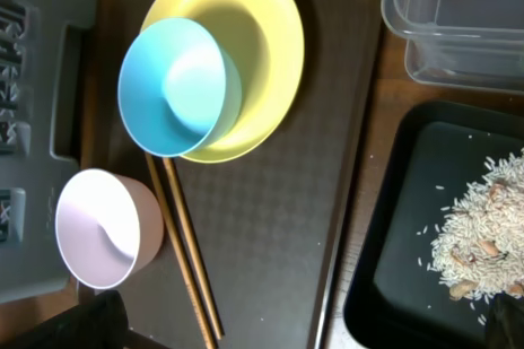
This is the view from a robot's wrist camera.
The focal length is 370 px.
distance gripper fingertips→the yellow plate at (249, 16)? The fingertips are 313 mm from the yellow plate.
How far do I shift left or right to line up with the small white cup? About 218 mm to the left.
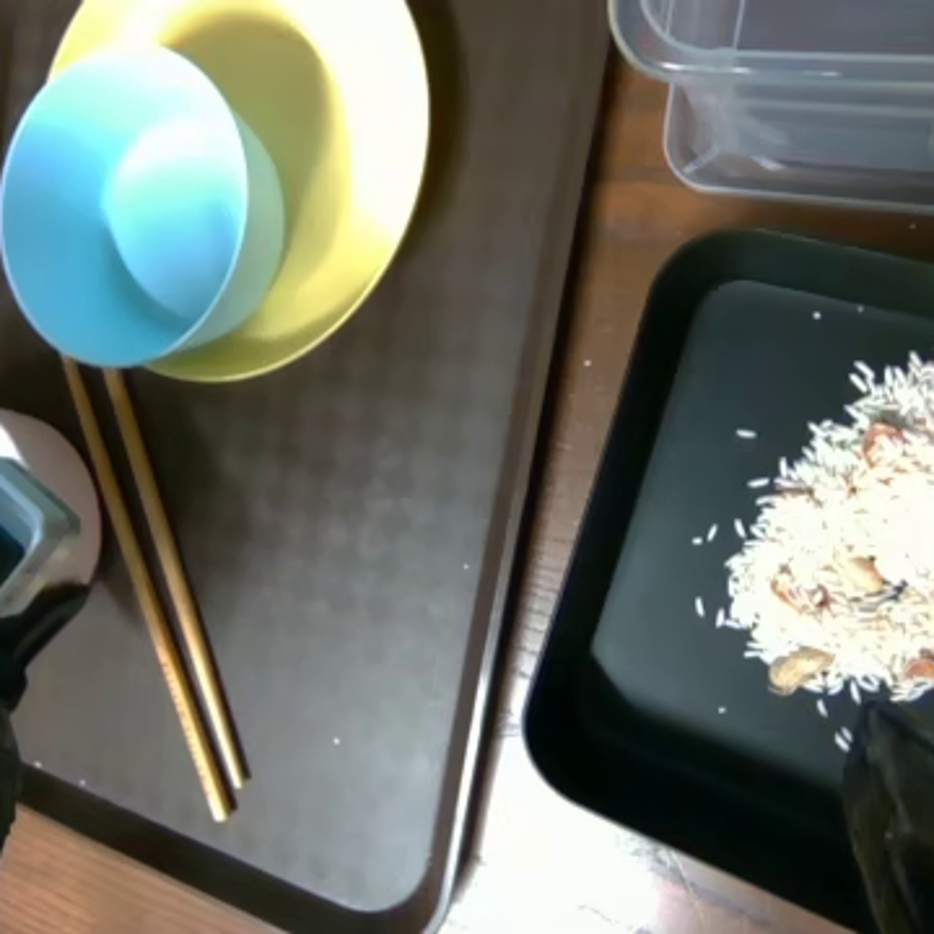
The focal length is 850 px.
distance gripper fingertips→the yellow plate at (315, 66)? The fingertips are 304 mm from the yellow plate.
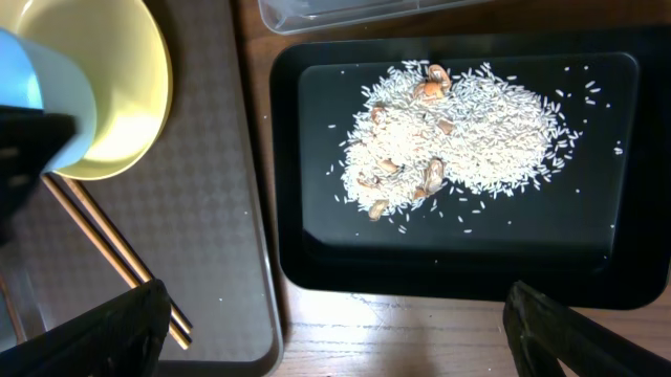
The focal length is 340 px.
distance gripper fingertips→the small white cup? The fingertips are 258 mm from the small white cup.
